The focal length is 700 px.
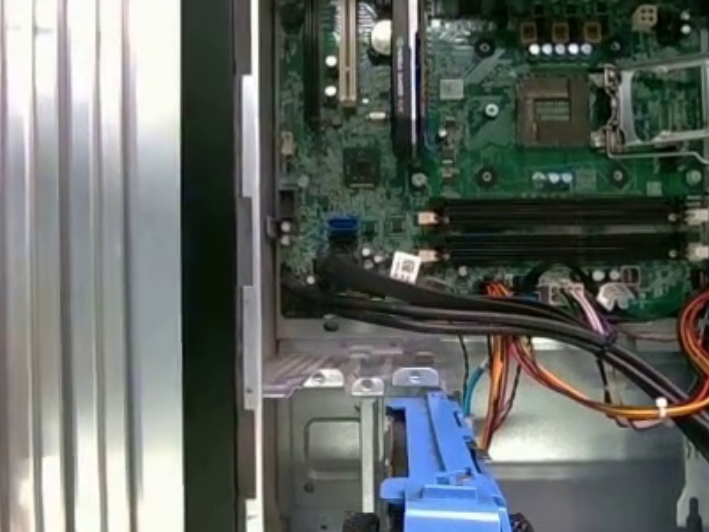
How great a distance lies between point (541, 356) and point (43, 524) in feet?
1.036

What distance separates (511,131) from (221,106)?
201mm

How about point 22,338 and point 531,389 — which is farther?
point 22,338

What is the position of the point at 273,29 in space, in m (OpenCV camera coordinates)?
(-0.047, -0.137, 0.407)

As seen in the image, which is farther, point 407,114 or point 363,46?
point 363,46

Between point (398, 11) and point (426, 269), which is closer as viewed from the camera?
point (398, 11)

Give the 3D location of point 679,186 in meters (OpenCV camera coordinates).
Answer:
(0.186, -0.045, 0.386)

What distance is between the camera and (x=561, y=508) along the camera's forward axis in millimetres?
404

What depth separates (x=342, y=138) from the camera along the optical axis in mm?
402

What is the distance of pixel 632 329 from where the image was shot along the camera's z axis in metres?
0.387

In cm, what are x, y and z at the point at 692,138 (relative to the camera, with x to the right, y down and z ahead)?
(18.3, -6.9, 36.7)

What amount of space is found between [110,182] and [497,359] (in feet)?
0.839

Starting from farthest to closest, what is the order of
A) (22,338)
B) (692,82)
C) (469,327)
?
(22,338)
(692,82)
(469,327)

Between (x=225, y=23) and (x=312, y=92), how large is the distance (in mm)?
154

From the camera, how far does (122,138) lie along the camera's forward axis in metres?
0.432

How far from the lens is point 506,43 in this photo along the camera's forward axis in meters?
0.396

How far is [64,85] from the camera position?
43.5 centimetres

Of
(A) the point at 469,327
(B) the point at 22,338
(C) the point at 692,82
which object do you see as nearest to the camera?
(A) the point at 469,327

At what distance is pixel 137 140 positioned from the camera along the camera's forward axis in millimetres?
431

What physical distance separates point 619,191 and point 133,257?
0.949 ft

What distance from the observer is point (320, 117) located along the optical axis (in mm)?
403

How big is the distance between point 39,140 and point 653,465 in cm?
41.7

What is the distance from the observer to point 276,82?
0.406m
